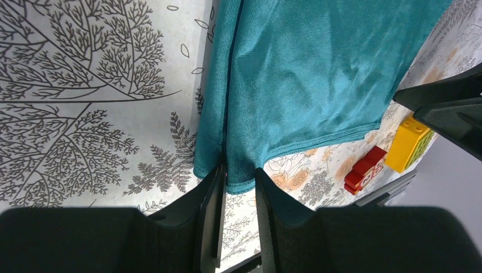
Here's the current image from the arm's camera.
**From the jaws, how far left or right is the cloth at pixel (314, 57)? Report lengths in centimeters.**
5.0 to the right

**Distance from the jaw tips to the cloth at pixel (314, 57) along the approach axis? Report lengths in centimeters. Leave out the unit.**
6.6

